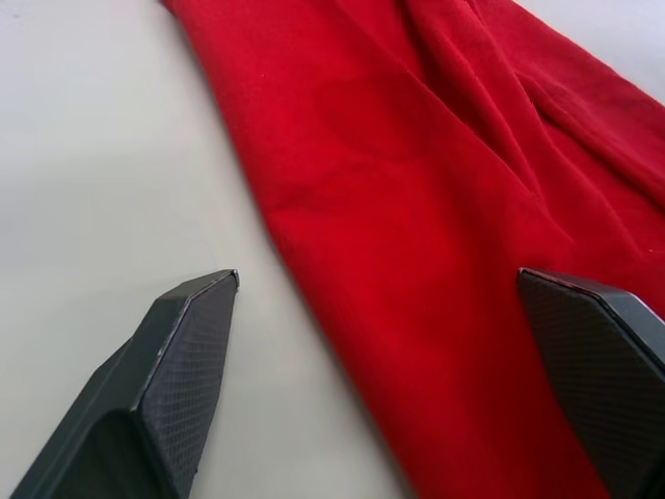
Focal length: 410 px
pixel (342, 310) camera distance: 9 centimetres
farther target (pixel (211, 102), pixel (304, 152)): Pixel (211, 102)
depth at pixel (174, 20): 16 centimetres
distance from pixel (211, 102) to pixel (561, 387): 13 centimetres
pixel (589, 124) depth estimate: 13 centimetres
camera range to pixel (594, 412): 7 centimetres
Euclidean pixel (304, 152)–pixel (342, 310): 5 centimetres
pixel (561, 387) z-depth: 8 centimetres
